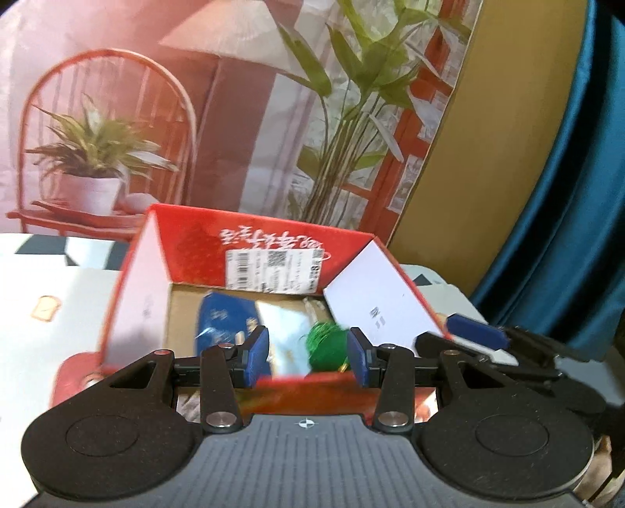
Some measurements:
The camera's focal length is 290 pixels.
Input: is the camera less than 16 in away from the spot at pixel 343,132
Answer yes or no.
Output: No.
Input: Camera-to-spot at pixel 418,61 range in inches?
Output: 19
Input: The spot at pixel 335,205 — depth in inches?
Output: 26
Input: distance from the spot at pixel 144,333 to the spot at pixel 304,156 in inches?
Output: 18
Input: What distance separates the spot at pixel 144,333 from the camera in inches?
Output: 9
